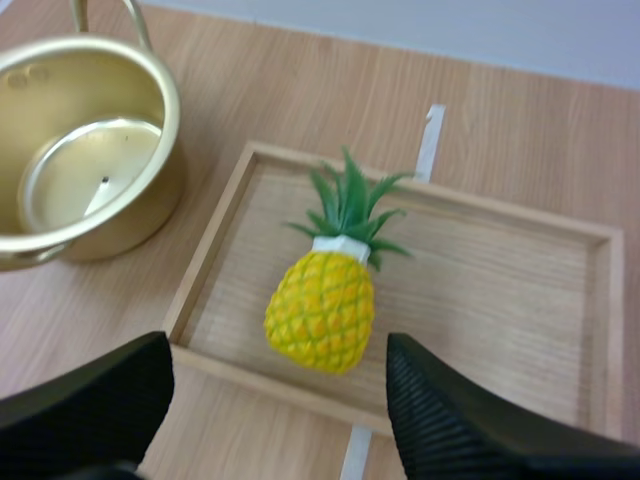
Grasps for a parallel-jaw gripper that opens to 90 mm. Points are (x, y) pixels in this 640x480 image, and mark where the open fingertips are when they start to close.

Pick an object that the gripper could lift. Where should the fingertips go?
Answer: [[287, 256], [388, 280]]

